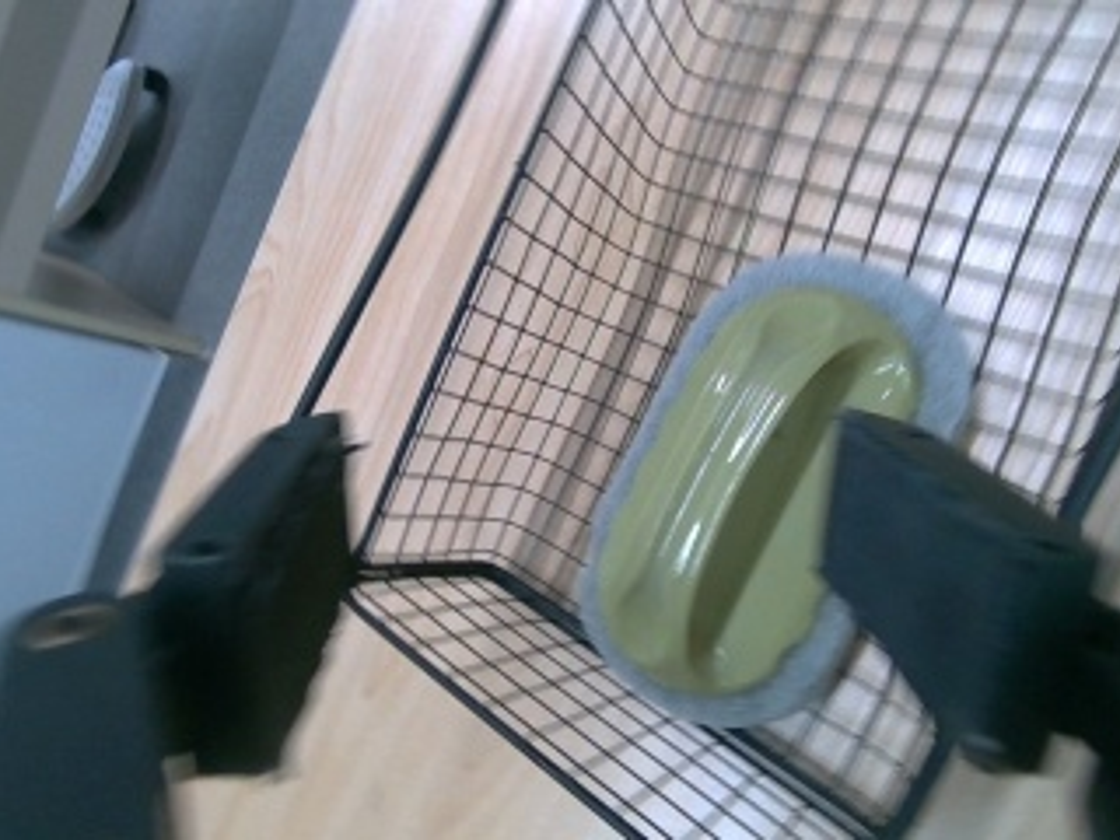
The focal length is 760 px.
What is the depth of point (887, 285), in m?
0.206
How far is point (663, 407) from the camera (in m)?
0.226
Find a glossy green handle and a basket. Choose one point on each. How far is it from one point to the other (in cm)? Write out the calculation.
Glossy green handle: at (708, 561), depth ≈ 19.5 cm
Basket: at (992, 145), depth ≈ 21.3 cm
Gap in the image plane ≈ 14.2 cm
Depth gap = 21.3 - 19.5 = 1.8 cm
Straight-line distance = √(gap in the image plane² + depth gap²) = √(14.2² + 1.8²) = 14.3 cm
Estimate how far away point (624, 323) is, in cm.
27.0
